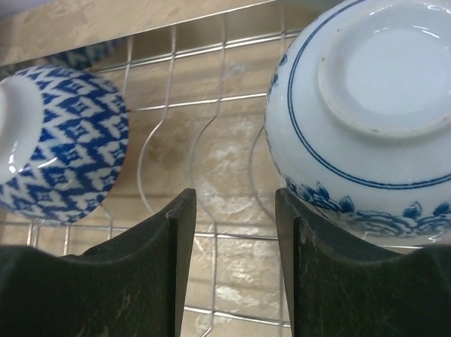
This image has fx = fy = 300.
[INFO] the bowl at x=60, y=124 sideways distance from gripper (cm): left 10.1
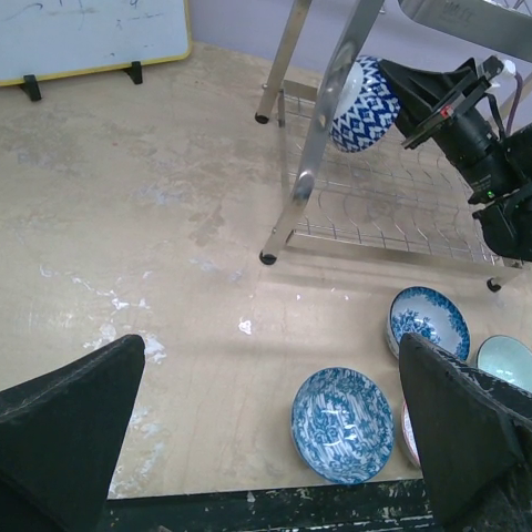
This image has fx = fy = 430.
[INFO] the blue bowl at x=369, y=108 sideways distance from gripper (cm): right 9.3
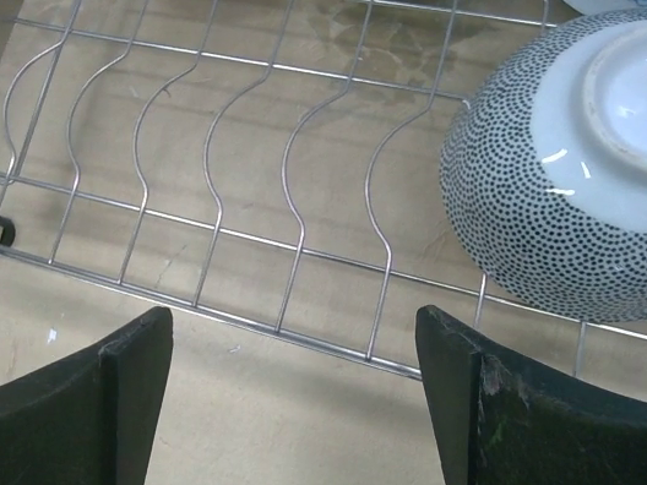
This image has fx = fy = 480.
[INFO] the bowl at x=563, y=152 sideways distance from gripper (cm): right 8.1
